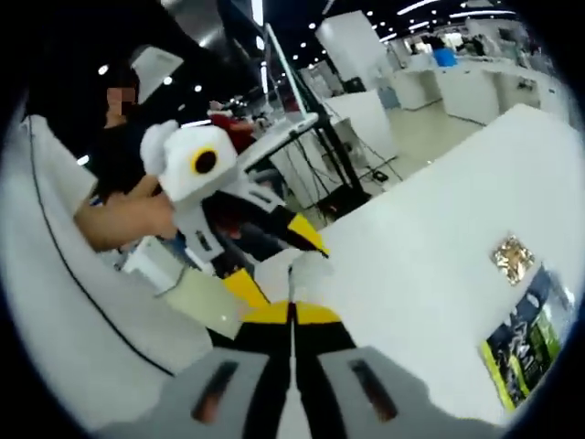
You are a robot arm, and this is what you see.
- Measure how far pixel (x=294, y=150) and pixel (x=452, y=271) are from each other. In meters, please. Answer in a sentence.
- The distance separating pixel (x=294, y=150) and pixel (x=452, y=271) is roughly 1.595 meters.
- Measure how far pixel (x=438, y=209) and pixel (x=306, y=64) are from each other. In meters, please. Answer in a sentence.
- The distance separating pixel (x=438, y=209) and pixel (x=306, y=64) is roughly 5.561 meters.
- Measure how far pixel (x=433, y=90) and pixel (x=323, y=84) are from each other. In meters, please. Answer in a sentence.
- The distance separating pixel (x=433, y=90) and pixel (x=323, y=84) is roughly 2.991 meters.
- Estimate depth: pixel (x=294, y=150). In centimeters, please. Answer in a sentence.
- From where the picture was taken, pixel (x=294, y=150) is about 161.4 centimeters away.
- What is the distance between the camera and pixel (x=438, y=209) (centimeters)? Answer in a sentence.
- In this image, the depth of pixel (x=438, y=209) is roughly 24.8 centimeters.
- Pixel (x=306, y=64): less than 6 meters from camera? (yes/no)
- yes
